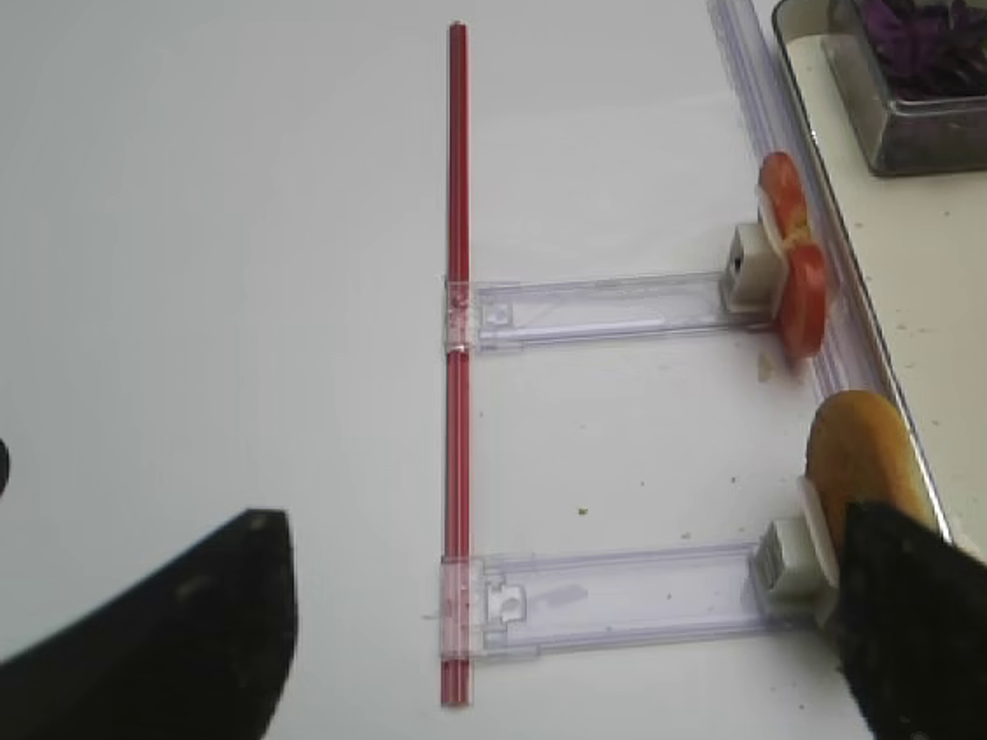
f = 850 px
Prompt: Give me a length estimate for the tomato slice at [802, 310]. (in mm) No need to be exact. Just the number.
Response: 49

Prompt: the depth at the tomato slice at [802, 310] (mm)? No need to be exact. Just the number.
Response: 344

